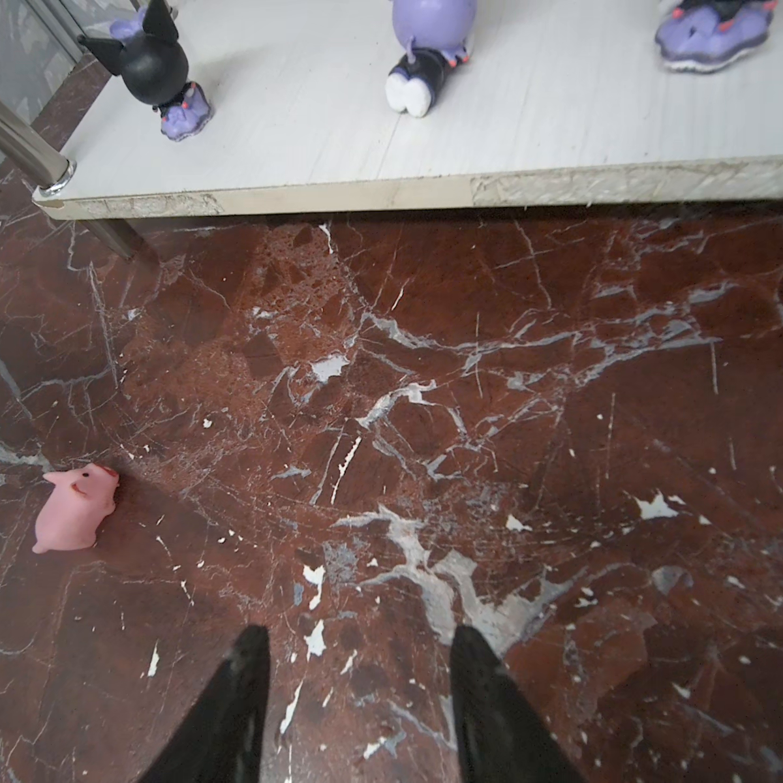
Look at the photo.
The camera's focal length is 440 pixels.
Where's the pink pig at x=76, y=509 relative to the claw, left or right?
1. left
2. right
1
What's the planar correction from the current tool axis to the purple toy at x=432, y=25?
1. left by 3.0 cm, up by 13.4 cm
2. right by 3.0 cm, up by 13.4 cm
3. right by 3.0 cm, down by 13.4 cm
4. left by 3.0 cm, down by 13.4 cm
2
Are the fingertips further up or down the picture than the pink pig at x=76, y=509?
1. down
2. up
1
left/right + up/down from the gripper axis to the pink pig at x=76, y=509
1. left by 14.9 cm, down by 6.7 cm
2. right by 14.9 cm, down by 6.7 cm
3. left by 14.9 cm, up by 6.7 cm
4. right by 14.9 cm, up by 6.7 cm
1
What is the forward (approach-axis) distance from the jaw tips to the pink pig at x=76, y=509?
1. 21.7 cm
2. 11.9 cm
2
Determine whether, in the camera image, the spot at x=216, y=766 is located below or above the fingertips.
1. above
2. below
2
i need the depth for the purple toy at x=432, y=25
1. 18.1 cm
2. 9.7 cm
1
